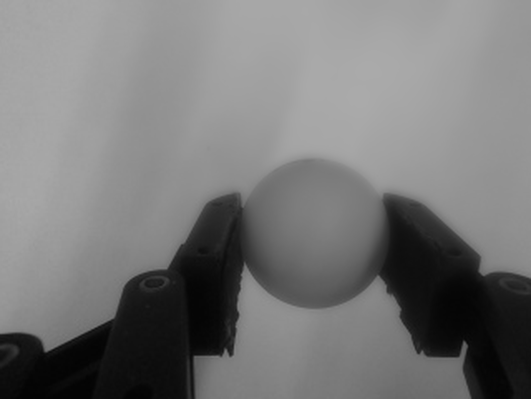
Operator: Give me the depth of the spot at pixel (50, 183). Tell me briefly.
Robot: 9.8 inches.
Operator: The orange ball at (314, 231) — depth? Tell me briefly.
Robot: Approximately 3.0 inches.
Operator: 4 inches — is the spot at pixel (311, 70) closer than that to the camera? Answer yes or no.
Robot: No.
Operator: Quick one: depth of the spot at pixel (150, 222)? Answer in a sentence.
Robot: The spot at pixel (150, 222) sits about 9.6 inches away.
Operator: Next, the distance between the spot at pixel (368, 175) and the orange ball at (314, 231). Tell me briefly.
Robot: Around 6.6 inches, point to point.
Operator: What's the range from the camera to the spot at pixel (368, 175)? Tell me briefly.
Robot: Roughly 9.1 inches from the viewpoint.
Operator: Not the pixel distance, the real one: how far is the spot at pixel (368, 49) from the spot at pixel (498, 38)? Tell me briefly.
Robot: Just about 3.3 inches.
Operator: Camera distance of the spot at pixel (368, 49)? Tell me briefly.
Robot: 9.2 inches, roughly.
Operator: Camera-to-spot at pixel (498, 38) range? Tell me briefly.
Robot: 8.9 inches from the camera.
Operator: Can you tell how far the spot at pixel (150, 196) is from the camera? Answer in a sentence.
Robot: It's roughly 9.6 inches from the lens.
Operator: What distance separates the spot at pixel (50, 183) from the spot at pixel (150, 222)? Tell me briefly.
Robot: Roughly 2.9 inches in a straight line.
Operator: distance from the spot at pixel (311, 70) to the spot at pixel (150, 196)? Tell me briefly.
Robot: About 5.3 inches, straight-line.
